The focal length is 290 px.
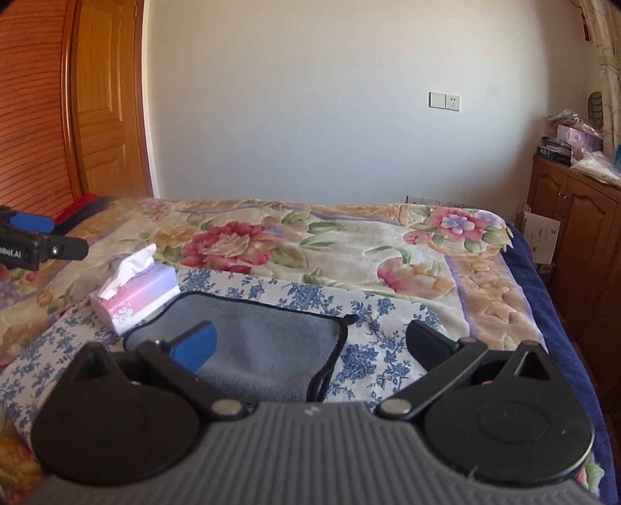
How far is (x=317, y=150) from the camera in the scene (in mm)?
1509

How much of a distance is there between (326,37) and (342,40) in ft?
0.301

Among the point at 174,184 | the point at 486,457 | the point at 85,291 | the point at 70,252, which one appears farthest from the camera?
the point at 174,184

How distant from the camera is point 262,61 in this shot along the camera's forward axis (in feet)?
4.351

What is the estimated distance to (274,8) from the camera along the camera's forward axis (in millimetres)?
1155

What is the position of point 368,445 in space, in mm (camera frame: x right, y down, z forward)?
(11, 36, 45)

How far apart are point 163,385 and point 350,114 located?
154.2cm

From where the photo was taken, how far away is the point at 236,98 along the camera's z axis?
145.8 centimetres

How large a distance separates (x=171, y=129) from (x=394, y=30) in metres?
1.503

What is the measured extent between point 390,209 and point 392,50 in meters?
0.995

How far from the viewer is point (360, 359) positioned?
349mm

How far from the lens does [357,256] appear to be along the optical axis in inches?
24.86

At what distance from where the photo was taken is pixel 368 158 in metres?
1.467

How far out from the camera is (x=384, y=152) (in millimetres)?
1433

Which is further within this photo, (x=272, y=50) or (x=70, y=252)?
(x=272, y=50)

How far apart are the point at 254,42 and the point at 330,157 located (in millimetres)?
824

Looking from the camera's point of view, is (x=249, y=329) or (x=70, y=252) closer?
(x=70, y=252)

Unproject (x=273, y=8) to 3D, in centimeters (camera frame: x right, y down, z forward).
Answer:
(-21.6, -137.3, 115.5)

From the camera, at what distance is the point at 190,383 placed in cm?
6.3

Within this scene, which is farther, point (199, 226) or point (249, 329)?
point (199, 226)

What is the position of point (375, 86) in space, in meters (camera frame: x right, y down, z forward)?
(0.323, -0.869, 1.279)

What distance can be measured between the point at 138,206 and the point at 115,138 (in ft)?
3.081

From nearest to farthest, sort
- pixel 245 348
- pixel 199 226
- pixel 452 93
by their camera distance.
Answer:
pixel 245 348 < pixel 199 226 < pixel 452 93
